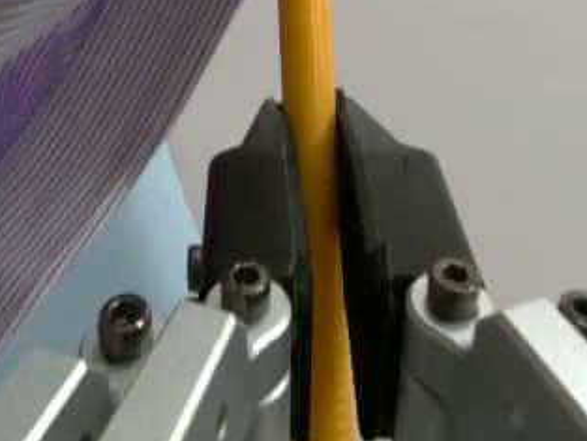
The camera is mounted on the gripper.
1. Please report the distance between the lens and the point at <449, 92>. Answer in centimetres.
61.8 cm
2. What is the distance between the camera and the point at <518, 81>, in centimetres?
61.3 cm
3. What is the true 3D distance from the point at <321, 126> to the point at <100, 8>, in centimetres?
7.0 cm
4. What's the range from the camera to the point at <372, 40>, in centimetres?
62.7 cm
